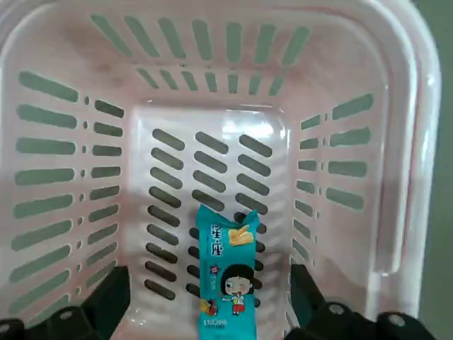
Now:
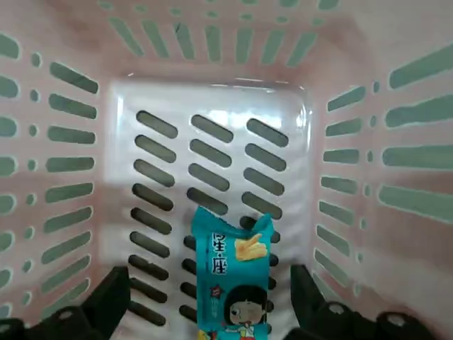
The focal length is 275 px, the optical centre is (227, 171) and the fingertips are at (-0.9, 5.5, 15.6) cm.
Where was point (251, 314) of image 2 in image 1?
[241, 287]
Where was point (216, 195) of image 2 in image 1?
[215, 196]
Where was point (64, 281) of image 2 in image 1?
[100, 260]
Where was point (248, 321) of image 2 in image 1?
[239, 292]
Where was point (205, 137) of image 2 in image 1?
[206, 149]
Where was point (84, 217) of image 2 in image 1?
[114, 211]
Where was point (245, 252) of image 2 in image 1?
[236, 239]
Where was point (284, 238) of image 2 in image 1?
[269, 229]
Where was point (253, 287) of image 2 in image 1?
[242, 266]
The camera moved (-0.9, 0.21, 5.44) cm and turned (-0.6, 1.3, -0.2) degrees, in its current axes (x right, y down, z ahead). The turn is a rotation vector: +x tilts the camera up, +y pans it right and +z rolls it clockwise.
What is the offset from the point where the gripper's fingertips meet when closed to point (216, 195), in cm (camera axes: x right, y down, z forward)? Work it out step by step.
In image 1: (215, 196)
Lens distortion: small
Corrected for the turn = (215, 196) rotated by (0.6, -1.3, 0.2) degrees = (209, 193)
Disparity in x = 209 - 216 = -7 px, too small to triangulate
Estimated depth: about 20.7 cm
Right of the camera = (x - centre x) * depth / focal length = (216 - 227) * 20.7 / 275 = -0.8 cm
Down from the camera = (y - centre y) * depth / focal length = (195 - 171) * 20.7 / 275 = 1.8 cm
Offset = (right, down, depth) - fingertips = (-0.8, 1.8, 20.7) - (-0.9, 5.5, 15.6) = (0.1, -3.7, 5.1) cm
Between the fingers? no
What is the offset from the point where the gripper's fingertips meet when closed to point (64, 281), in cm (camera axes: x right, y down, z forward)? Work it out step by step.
In image 1: (100, 260)
Lens distortion: small
Corrected for the turn = (100, 260) rotated by (0.6, -1.3, 0.2) degrees = (92, 257)
Disparity in x = 92 - 64 = 28 px
Pixels from centre = 92 - 227 = -135 px
Depth = (focal length * move right - pixels from centre * move ahead) / disparity = (275 * (-0.9) - (-135) * 5.44) / 28 = (-247.5 - (-734.4)) / 28 = 486.9 / 28 = 17.4 cm
Right of the camera: about -10.5 cm
Down from the camera: about 7.1 cm
Offset = (right, down, depth) - fingertips = (-10.5, 7.1, 17.4) - (-0.9, 5.5, 15.6) = (-9.6, 1.6, 1.8) cm
Between the fingers? no
